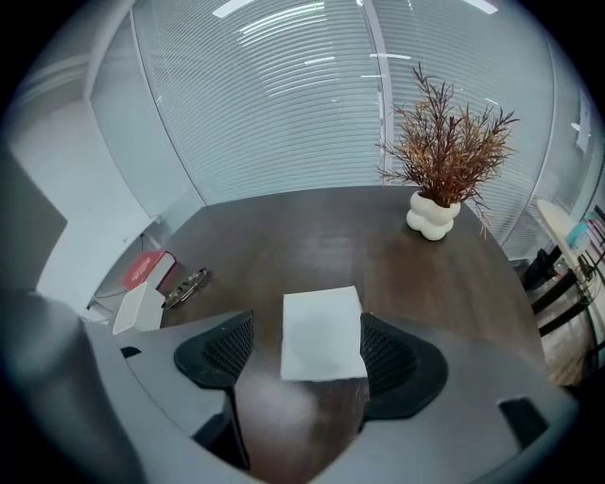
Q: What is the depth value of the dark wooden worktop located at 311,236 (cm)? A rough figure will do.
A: 34 cm, roughly.
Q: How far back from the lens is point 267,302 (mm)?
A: 234 mm or so.
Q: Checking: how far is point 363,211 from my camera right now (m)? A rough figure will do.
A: Roughly 0.37 m from the viewpoint.
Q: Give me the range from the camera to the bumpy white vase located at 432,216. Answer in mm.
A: Estimated at 220 mm.
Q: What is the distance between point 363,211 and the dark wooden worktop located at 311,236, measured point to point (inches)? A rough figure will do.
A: Around 6 in, point to point.
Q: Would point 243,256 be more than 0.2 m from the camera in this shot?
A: yes
